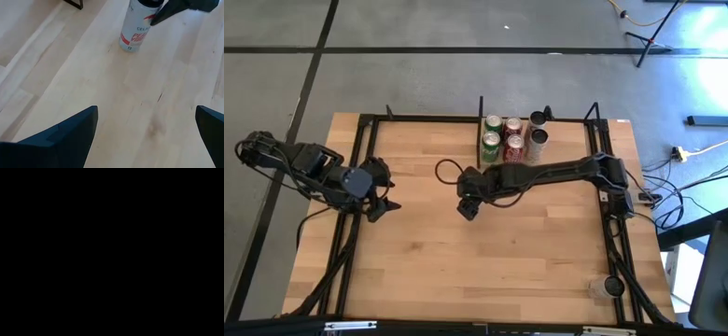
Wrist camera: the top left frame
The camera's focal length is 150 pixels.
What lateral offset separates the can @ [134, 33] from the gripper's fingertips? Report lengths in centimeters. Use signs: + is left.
0.4
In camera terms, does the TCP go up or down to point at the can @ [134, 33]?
up
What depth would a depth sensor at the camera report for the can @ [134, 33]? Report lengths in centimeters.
30.4
